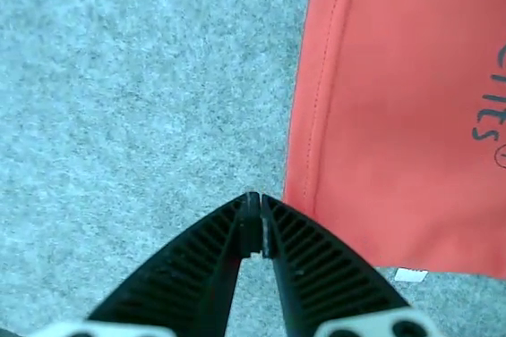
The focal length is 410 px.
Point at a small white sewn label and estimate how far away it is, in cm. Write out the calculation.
Location: (415, 276)
Edge pixels: (396, 274), (425, 276)
Size in pixels = sqrt((425 - 396)^2 + (276 - 274)^2) = 29 px
Actual size ≈ 1.6 cm
Distance from the camera = focal length * actual size / size in pixels = 410 * 1.6 / 29 = 22.6 cm
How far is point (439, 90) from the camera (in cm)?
17.3
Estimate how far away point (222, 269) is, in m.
0.101
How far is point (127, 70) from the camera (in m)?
0.185
